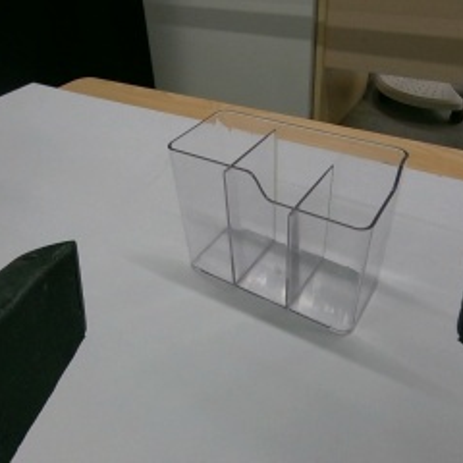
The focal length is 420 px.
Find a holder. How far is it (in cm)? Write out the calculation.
Position in the image: (288, 188)
Edge pixels: (254, 293), (293, 126)
Size in the image = √((293 − 254)² + (293 − 126)²) = 171 px
Actual size ≈ 11.2 cm
Distance from the camera = focal length × actual size / size in the image = 420 × 11.2 / 171 = 27.5 cm
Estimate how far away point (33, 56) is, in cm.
122.5
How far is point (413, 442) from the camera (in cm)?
20.6
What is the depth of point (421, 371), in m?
0.235
